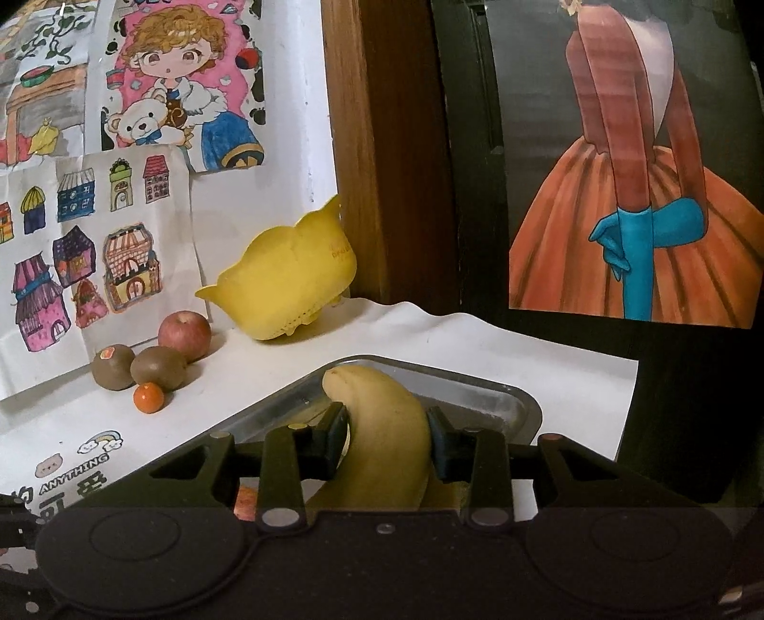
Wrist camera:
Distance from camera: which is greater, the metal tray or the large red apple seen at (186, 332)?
The large red apple.
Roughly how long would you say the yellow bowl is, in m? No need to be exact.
Approximately 0.17 m.
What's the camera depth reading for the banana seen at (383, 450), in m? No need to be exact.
Approximately 0.11 m.
